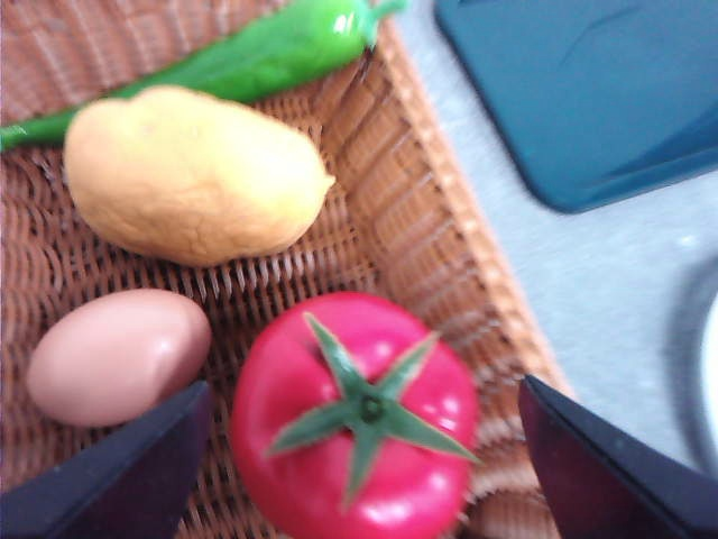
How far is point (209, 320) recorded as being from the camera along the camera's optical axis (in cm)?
21.5

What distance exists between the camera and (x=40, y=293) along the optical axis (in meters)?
0.200

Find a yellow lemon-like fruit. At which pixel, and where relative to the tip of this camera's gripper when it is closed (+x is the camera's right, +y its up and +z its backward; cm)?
(190, 174), offset (-6.3, 6.3, -5.4)

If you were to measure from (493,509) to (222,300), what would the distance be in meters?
0.136

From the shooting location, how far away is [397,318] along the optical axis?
0.535 feet

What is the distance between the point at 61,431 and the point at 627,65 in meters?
0.358

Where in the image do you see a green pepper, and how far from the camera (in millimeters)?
[254, 57], 215 millimeters

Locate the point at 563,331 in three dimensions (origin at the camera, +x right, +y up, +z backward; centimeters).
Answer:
(9.6, -3.0, -25.0)

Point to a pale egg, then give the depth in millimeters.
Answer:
(113, 355), 169 millimeters

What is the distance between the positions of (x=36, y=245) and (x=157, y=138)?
0.077 meters

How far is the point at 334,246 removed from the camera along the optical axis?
0.237 metres

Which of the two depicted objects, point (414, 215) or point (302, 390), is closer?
point (302, 390)

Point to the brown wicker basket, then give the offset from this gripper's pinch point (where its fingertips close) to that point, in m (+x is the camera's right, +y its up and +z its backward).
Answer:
(431, 213), offset (0.024, 0.052, -0.079)

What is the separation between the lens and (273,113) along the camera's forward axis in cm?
24.7

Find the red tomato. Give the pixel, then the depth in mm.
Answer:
(356, 416), 142 mm

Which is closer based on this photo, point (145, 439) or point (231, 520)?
point (145, 439)

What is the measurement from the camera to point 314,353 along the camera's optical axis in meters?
0.151

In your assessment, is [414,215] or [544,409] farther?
[414,215]

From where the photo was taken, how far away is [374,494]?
0.452 ft

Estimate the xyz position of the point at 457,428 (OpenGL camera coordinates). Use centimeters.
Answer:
(2.6, -4.7, -15.1)

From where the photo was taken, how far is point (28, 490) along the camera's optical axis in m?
0.077

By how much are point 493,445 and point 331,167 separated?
145mm
